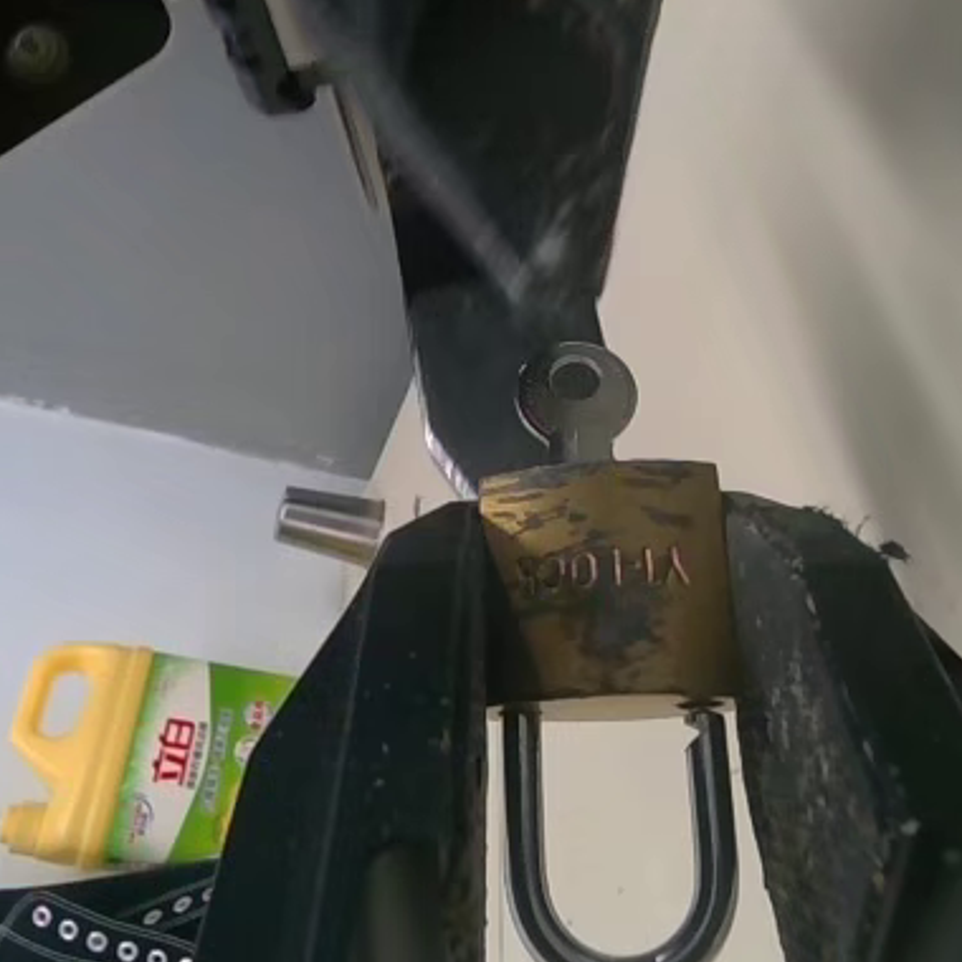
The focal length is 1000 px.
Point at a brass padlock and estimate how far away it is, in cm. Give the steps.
Position in the image: (606, 550)
Opposite edges: (508, 593), (728, 583)
Span in pixels = √((728 - 508)² + (593 - 583)²) = 220 px
Physical span ≈ 2.0 cm
Distance from the camera = focal length × physical span / span in pixels = 1000 × 2.0 / 220 = 9.1 cm
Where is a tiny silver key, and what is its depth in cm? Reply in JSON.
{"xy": [578, 388], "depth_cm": 10.6}
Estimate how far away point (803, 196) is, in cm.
24.9
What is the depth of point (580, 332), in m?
0.101
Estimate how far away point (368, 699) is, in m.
0.068
